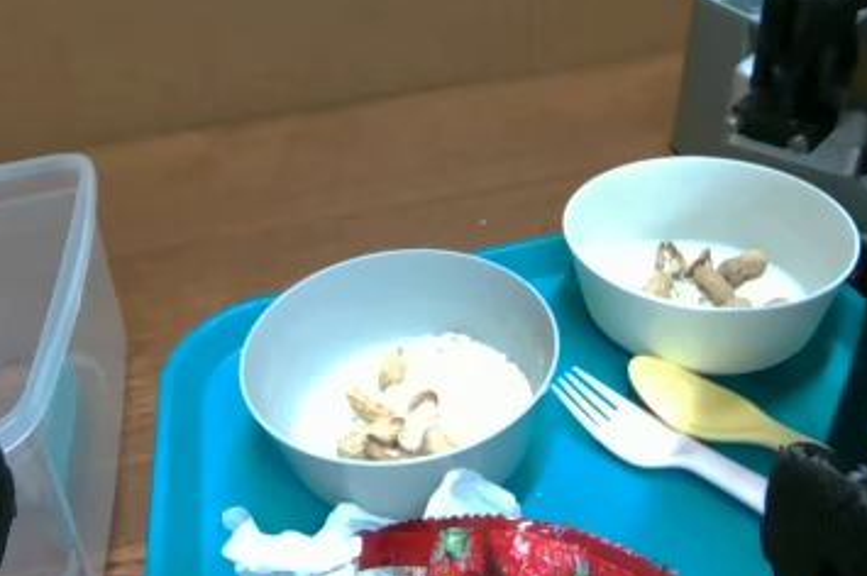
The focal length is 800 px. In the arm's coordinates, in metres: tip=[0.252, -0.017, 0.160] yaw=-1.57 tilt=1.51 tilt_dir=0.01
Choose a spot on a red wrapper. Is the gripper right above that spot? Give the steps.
Red wrapper: at (472, 572)
Where the gripper would land: below the image
Offset right in the image ≈ 0.011 m
Offset up in the image ≈ 0.056 m
Image right, in the arm's axes = (cos(yaw), sin(yaw)) = (cos(-1.57), sin(-1.57)) = (0.001, -1.000)
Image up, in the arm's axes = (-sin(yaw), cos(yaw)) = (1.000, 0.001)
Move = offset right × image right + offset up × image up = 0.011 × (0.001, -1.000) + 0.056 × (1.000, 0.001) = (0.056, -0.011) m
New position = tip + move = (0.252, -0.017) + (0.056, -0.011) = (0.308, -0.028) m
Length of the move = √(0.056² + (-0.011)²) = 0.057 m
Lined up (within 0.02 m)? 0.057 ≥ 0.02, so no
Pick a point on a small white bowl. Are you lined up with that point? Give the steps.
Small white bowl: at (694, 201)
Where the gripper would land: below the image
Offset right in the image ≈ 0.139 m
Offset up in the image ≈ 0.278 m
Image right, in the arm's axes = (cos(yaw), sin(yaw)) = (cos(-1.57), sin(-1.57)) = (0.001, -1.000)
Image up, in the arm's axes = (-sin(yaw), cos(yaw)) = (1.000, 0.001)
Move = offset right × image right + offset up × image up = 0.139 × (0.001, -1.000) + 0.278 × (1.000, 0.001) = (0.278, -0.139) m
New position = tip + move = (0.252, -0.017) + (0.278, -0.139) = (0.530, -0.156) m
Length of the move = √(0.278² + (-0.139)²) = 0.311 m
Lined up (within 0.02 m)? 0.311 ≥ 0.02, so no
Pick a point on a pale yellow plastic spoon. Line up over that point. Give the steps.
Pale yellow plastic spoon: at (699, 408)
Where the gripper would land: below the image
Offset right in the image ≈ 0.105 m
Offset up in the image ≈ 0.161 m
Image right, in the arm's axes = (cos(yaw), sin(yaw)) = (cos(-1.57), sin(-1.57)) = (0.001, -1.000)
Image up, in the arm's axes = (-sin(yaw), cos(yaw)) = (1.000, 0.001)
Move = offset right × image right + offset up × image up = 0.105 × (0.001, -1.000) + 0.161 × (1.000, 0.001) = (0.161, -0.105) m
New position = tip + move = (0.252, -0.017) + (0.161, -0.105) = (0.413, -0.122) m
Length of the move = √(0.161² + (-0.105)²) = 0.192 m
Lined up already (within 0.02 m)? 0.192 ≥ 0.02, so no
